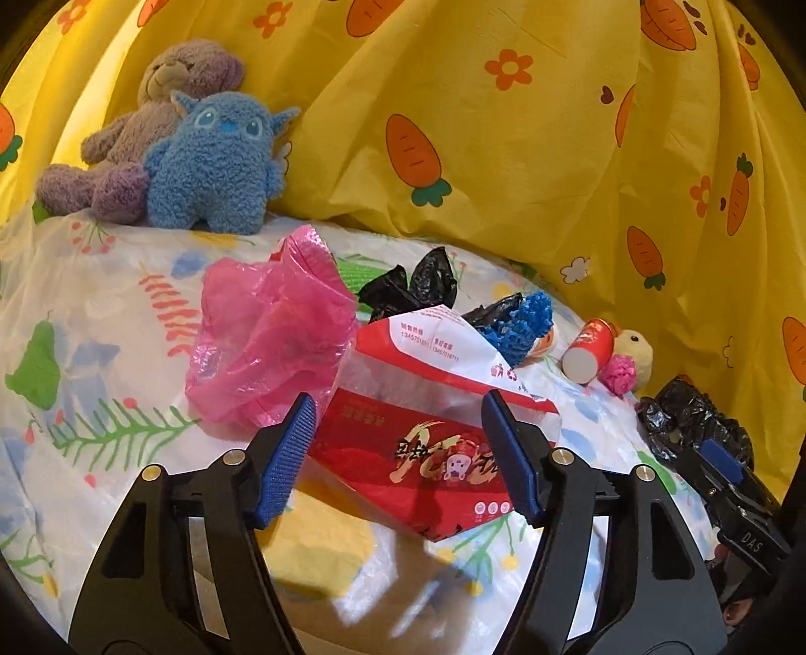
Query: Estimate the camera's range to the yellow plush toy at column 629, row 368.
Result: Approximately 35.2 centimeters
